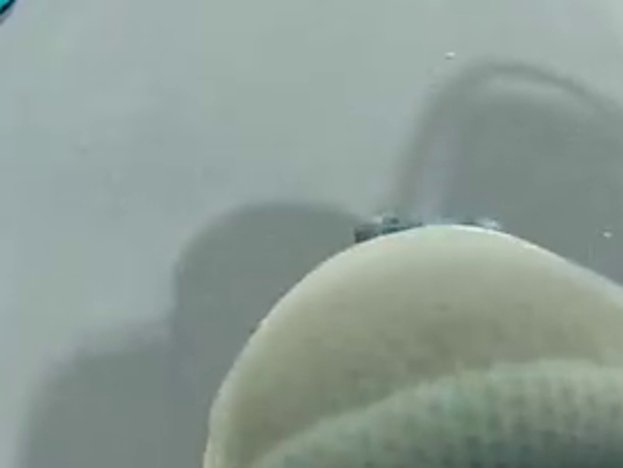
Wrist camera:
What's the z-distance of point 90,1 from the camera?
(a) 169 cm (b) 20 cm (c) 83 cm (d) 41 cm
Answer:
(b) 20 cm
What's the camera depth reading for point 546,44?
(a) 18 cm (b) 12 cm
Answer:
(a) 18 cm
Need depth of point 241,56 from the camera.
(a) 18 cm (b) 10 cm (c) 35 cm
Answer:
(a) 18 cm
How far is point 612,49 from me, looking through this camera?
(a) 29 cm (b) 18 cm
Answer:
(b) 18 cm
